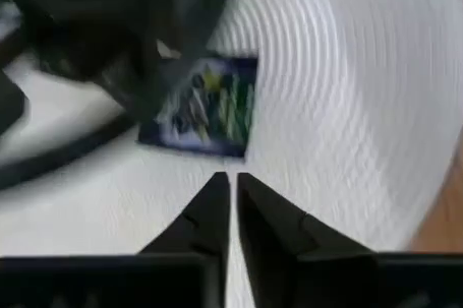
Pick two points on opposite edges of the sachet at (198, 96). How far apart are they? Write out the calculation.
Real size ≈ 6.2 cm
Opposite edges: (193, 151), (202, 59)
Apparent size = sqrt((202 - 193)^2 + (151 - 59)^2) = 92 px
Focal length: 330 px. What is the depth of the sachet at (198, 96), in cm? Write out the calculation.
Distance = focal length * real size / apparent size = 330 * 6.2 / 92 = 22.2 cm
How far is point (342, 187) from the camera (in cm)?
17.9
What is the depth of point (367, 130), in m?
0.181
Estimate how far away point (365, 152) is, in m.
0.179
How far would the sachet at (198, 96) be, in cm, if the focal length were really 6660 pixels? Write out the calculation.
Distance = focal length * real size / apparent size = 6660 * 6.2 / 92 = 448.8 cm
